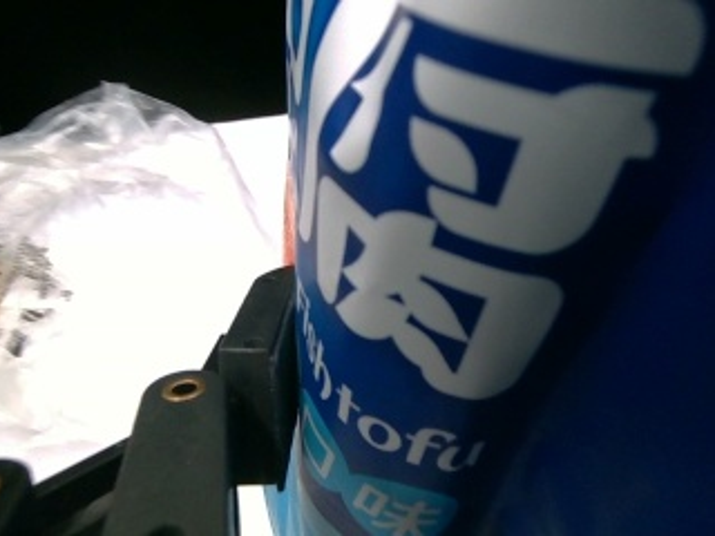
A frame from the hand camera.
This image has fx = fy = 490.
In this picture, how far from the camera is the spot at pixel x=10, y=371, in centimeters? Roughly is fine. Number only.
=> 27
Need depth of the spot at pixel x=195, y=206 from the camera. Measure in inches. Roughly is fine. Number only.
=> 18
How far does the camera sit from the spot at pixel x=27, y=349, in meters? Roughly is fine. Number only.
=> 0.34
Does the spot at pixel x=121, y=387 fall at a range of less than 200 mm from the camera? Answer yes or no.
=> No
